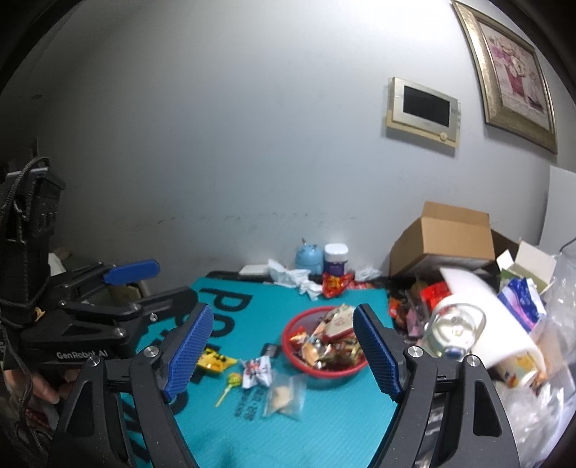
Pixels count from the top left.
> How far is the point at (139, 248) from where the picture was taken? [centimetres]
It's 85.1 cm away.
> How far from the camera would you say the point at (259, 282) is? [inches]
Somewhere near 26.7 in.
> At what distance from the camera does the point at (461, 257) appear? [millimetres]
380 mm.
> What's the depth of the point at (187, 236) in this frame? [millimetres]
Roughly 764 mm.
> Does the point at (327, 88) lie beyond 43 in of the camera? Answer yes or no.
no
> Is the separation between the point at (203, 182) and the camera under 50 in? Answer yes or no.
yes
